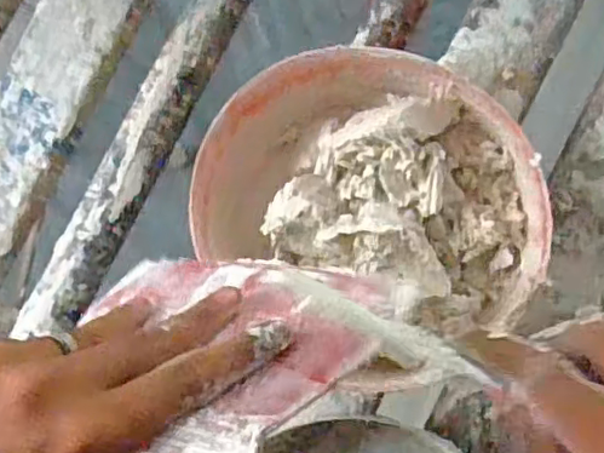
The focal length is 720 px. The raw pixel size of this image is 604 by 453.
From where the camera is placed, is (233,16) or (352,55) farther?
(233,16)

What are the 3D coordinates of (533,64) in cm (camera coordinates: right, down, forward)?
(15.8, -11.0, 49.3)

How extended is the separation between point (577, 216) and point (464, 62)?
0.128 metres

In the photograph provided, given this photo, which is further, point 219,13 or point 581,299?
point 219,13

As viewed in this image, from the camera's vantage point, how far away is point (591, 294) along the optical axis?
477 millimetres

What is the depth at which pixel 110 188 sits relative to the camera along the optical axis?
0.520 m

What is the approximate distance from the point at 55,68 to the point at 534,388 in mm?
417

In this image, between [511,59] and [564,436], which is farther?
[511,59]

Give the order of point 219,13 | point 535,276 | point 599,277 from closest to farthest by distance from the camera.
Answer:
point 535,276 < point 599,277 < point 219,13

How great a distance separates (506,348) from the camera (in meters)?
0.271

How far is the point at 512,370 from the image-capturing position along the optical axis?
269mm

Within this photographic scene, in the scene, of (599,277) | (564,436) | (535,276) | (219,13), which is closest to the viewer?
(564,436)

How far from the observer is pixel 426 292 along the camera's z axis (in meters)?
0.437

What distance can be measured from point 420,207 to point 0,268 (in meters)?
0.311

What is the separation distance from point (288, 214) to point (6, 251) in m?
0.231

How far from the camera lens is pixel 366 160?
449mm

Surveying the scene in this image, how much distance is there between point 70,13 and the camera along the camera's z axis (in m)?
0.536

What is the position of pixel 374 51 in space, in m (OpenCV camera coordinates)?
(0.045, -0.109, 0.453)

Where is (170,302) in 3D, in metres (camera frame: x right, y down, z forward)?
(-0.065, 0.037, 0.359)

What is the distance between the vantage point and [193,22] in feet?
1.713

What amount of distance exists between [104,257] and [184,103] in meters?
0.126

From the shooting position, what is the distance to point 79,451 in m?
0.250

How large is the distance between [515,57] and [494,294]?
0.163m
